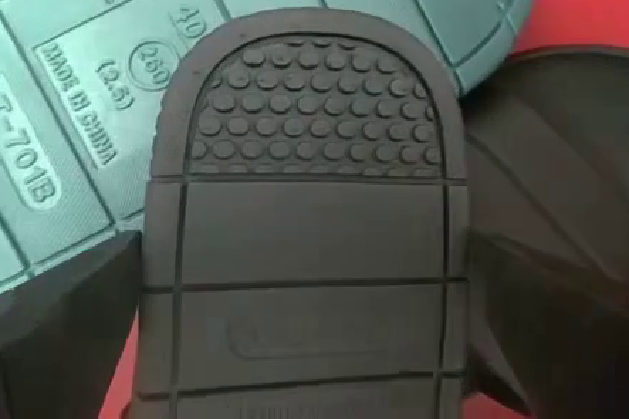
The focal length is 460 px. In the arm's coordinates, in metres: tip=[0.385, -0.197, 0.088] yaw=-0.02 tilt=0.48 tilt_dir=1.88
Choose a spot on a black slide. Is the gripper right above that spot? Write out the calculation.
Black slide: pixel (303, 235)
Spot straight below the gripper: (315, 244)
Offset right in the image ~ -0.002 m
Offset up in the image ~ 0.003 m
Image right, in the arm's axes = (cos(yaw), sin(yaw)) = (cos(-0.02), sin(-0.02)) = (1.000, -0.020)
Image up, in the arm's axes = (-sin(yaw), cos(yaw)) = (0.020, 1.000)
Move = offset right * image right + offset up * image up = -0.002 * (1.000, -0.020) + 0.003 * (0.020, 1.000) = (-0.002, 0.003) m
Goal = tip + move = (0.385, -0.197) + (-0.002, 0.003) = (0.383, -0.194) m
Length of the move = sqrt((-0.002)**2 + 0.003**2) = 0.004 m
Lined up (within 0.02 m)? 0.004 < 0.02, so yes
